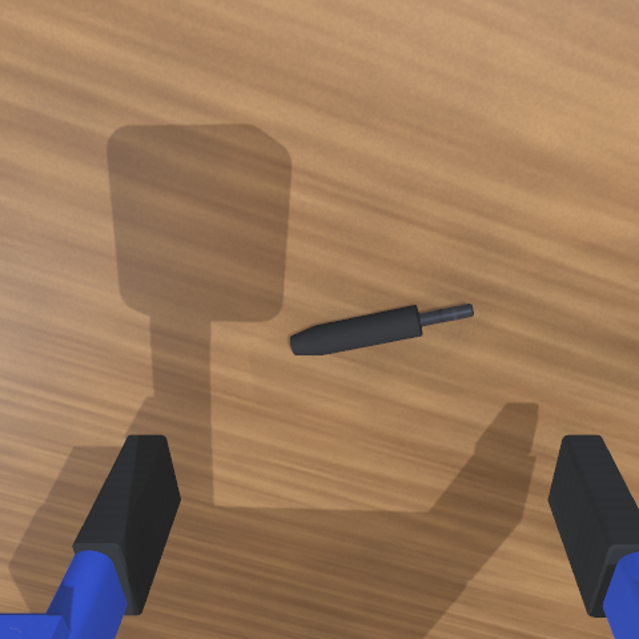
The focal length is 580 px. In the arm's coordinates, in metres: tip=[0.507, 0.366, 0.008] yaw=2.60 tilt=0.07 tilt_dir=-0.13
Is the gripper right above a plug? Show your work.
Plug: at (372, 329)
Going straight down, the gripper lands at: (369, 390)
Gap right in the picture ~ 0.000 m
Gap up in the picture ~ 0.027 m
Picture right, in the arm's axes = (cos(yaw), sin(yaw)) = (cos(2.60), sin(2.60)) = (-0.857, 0.516)
Picture up, in the arm's axes = (-sin(yaw), cos(yaw)) = (-0.516, -0.857)
Move = gap right * picture right + gap up * picture up = 0.000 * (-0.857, 0.516) + 0.027 * (-0.516, -0.857) = (-0.014, -0.023) m
Goal = tip + move = (0.507, 0.366) + (-0.014, -0.023) = (0.493, 0.343) m
Distance to move = sqrt((-0.014)**2 + (-0.023)**2) = 0.027 m
Lined up (within 0.02 m)? 0.027 >= 0.02, so no
